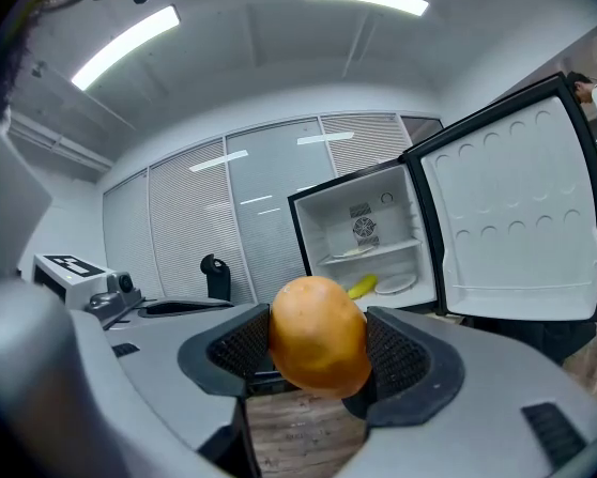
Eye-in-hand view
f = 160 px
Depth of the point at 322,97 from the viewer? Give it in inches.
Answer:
61.7 inches
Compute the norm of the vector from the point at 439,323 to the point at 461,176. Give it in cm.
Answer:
36.9 centimetres
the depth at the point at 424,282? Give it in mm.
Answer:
440 millimetres
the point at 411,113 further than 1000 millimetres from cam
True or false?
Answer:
true
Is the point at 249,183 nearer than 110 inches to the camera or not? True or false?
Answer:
true
